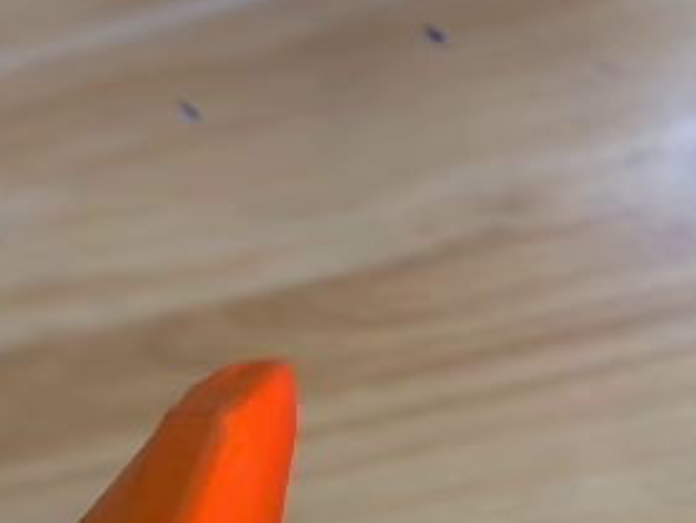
real distance point column 503, row 519 to point column 317, row 255 (mm)	100
depth of point column 483, row 227 (mm)	263
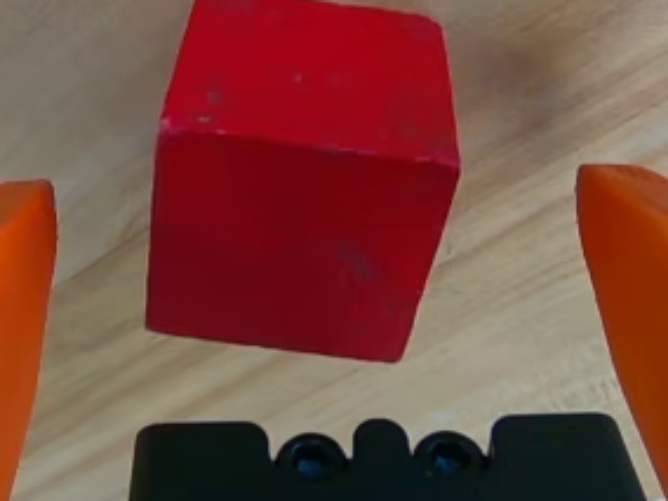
real distance point column 196, row 271 to point column 495, row 50 (mm)	63
depth of point column 186, row 83 (mm)	124
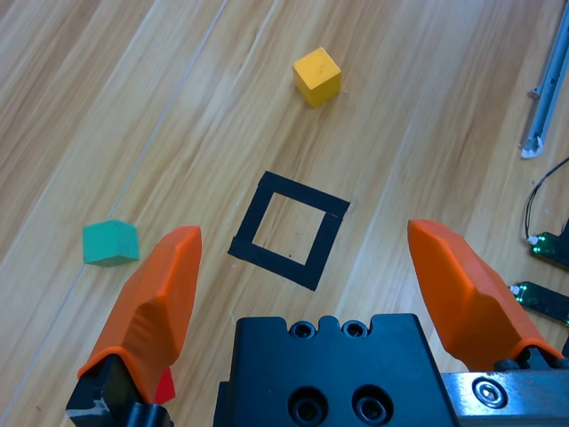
real distance point column 210, row 36 to point column 138, row 43 (mm)	103
depth of point column 532, row 317 (mm)	322
